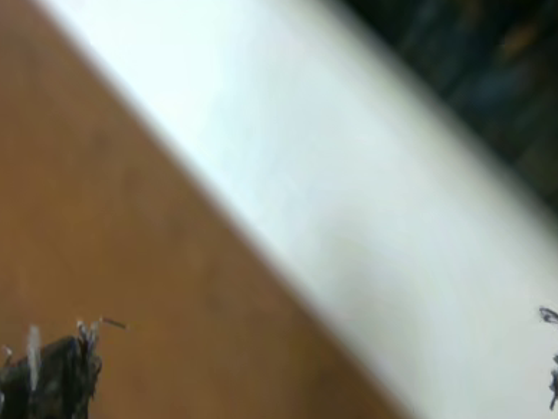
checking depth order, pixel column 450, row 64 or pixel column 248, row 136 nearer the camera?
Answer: pixel column 450, row 64
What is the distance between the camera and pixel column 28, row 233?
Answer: around 65.8 cm
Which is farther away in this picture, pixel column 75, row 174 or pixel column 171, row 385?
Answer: pixel column 75, row 174
